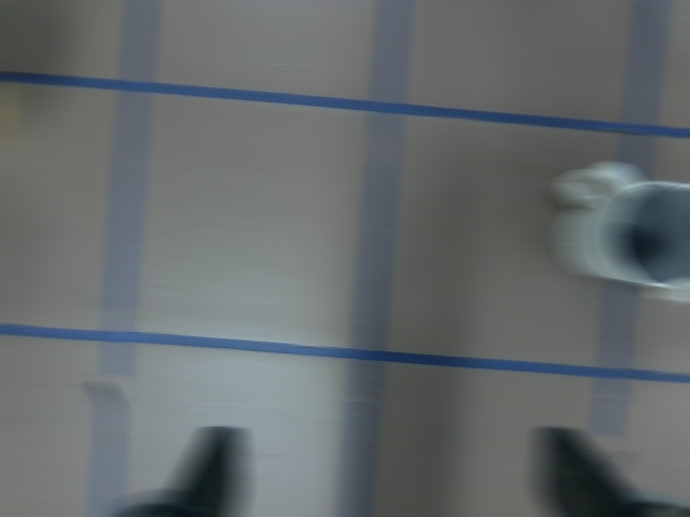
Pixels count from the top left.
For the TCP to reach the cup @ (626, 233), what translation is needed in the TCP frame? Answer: Right by 10.1 inches / up by 1.8 inches / forward by 13.1 inches
